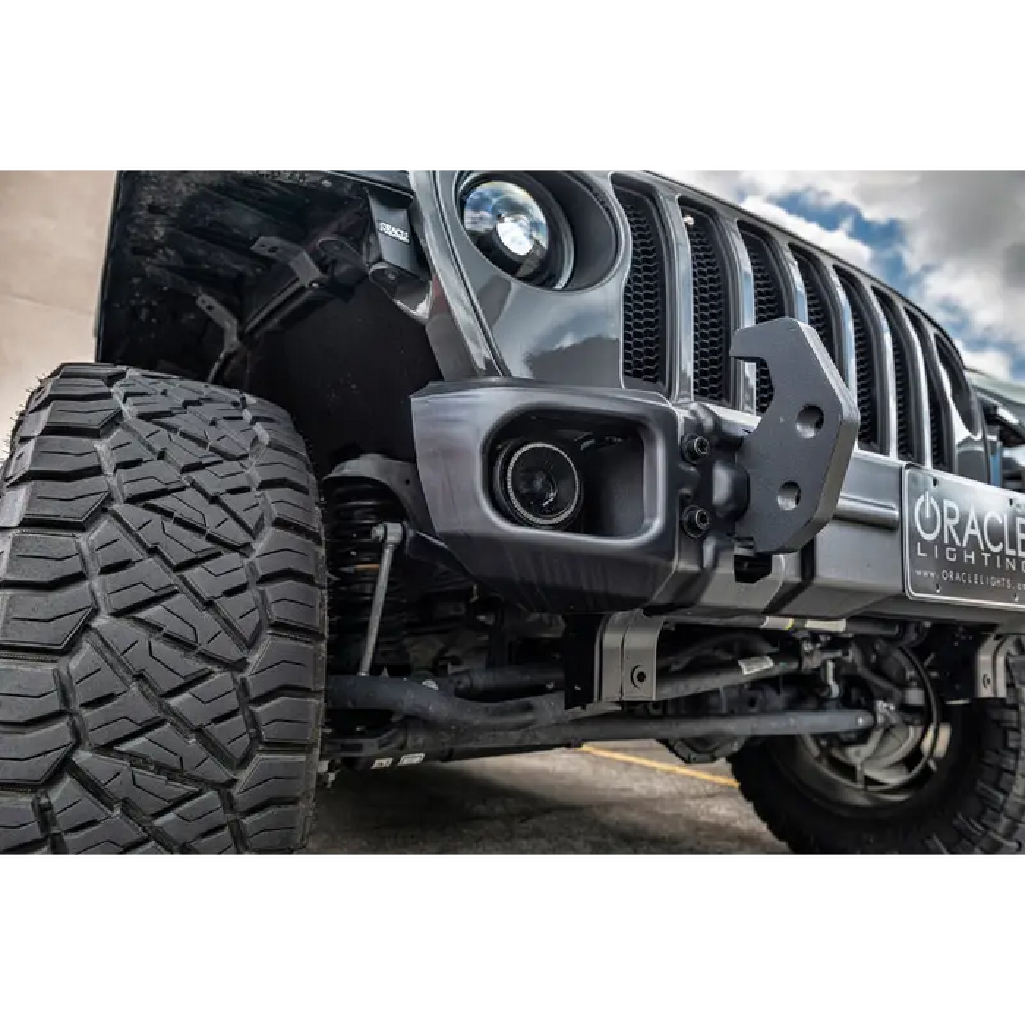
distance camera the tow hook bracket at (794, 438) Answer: 1941 mm.
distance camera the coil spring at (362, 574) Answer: 2272 mm.
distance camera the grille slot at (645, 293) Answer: 2176 mm.
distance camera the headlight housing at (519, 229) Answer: 2075 mm.
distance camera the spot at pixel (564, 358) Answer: 2026 mm.
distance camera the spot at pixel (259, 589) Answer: 1864 mm.
